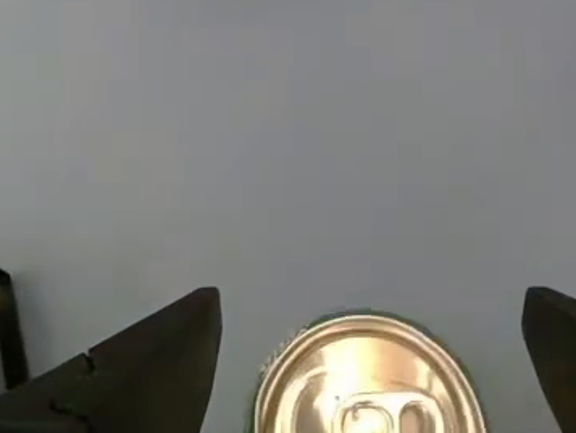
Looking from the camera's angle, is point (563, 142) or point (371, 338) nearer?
point (371, 338)

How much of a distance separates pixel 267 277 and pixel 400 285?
6.7cm

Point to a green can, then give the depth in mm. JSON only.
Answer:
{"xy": [367, 425], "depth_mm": 114}

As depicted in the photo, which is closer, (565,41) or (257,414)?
(257,414)

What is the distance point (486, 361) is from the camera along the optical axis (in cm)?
23.6

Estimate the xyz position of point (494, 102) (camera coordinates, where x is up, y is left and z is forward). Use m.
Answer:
(0.065, -0.118, 0.291)

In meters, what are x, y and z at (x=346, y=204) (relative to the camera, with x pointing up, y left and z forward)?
(0.006, -0.031, 0.277)

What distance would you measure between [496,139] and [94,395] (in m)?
0.27

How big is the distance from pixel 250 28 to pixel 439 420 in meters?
0.28

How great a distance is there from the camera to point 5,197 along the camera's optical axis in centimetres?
30.1

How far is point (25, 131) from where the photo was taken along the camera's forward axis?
1.047 feet

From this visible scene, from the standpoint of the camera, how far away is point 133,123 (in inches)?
12.33

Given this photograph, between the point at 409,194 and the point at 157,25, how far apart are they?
0.20 meters

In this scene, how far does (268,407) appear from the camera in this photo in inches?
4.77

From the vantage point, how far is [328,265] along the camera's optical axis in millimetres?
264

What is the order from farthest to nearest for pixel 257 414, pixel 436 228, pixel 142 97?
1. pixel 142 97
2. pixel 436 228
3. pixel 257 414

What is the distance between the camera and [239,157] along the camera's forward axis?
0.971ft

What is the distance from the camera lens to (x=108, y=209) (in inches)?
11.47
